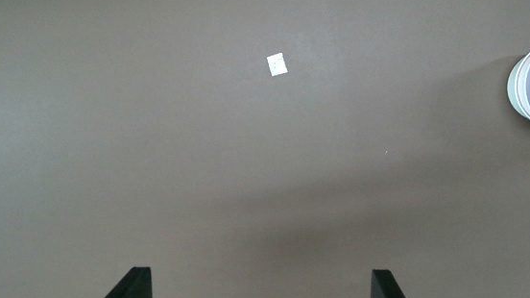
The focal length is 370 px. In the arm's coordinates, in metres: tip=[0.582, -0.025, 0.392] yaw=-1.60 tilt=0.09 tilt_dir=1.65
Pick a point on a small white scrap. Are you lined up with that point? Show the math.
Small white scrap: pixel (277, 66)
Spot straight below the gripper: (302, 150)
Offset right in the image ≈ -0.035 m
Offset up in the image ≈ 0.126 m
Image right, in the arm's axes = (cos(yaw), sin(yaw)) = (cos(-1.60), sin(-1.60)) = (-0.029, -1.000)
Image up, in the arm's axes = (-sin(yaw), cos(yaw)) = (1.000, -0.029)
Move = offset right × image right + offset up × image up = -0.035 × (-0.029, -1.000) + 0.126 × (1.000, -0.029) = (0.127, 0.031) m
New position = tip + move = (0.582, -0.025) + (0.127, 0.031) = (0.709, 0.006) m
Length of the move = √(0.127² + 0.031²) = 0.131 m
Lined up (within 0.02 m)? 0.131 ≥ 0.02, so no
